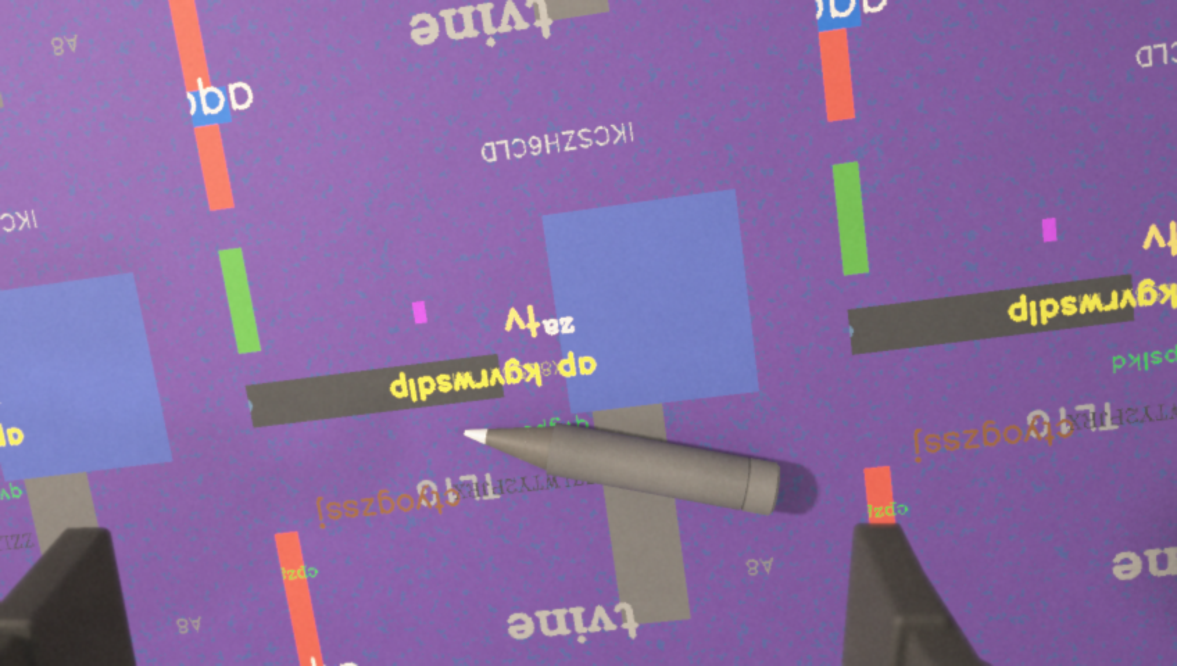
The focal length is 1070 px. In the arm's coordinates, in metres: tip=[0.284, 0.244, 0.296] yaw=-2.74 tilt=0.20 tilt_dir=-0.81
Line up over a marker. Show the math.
Marker: pixel (641, 465)
Spot straight below the gripper: (600, 328)
Gap right in the picture ≈ 0.015 m
Gap up in the picture ≈ -0.042 m
Picture right, in the arm's axes = (cos(yaw), sin(yaw)) = (cos(-2.74), sin(-2.74)) = (-0.920, -0.391)
Picture up, in the arm's axes = (-sin(yaw), cos(yaw)) = (0.391, -0.920)
Move = gap right × picture right + gap up × picture up = 0.015 × (-0.920, -0.391) + (-0.042) × (0.391, -0.920) = (-0.030, 0.033) m
Target = tip + move = (0.284, 0.244) + (-0.030, 0.033) = (0.254, 0.277) m
Length of the move = √((-0.030)² + 0.033²) = 0.045 m
Lined up already (within 0.02 m)? 0.045 ≥ 0.02, so no
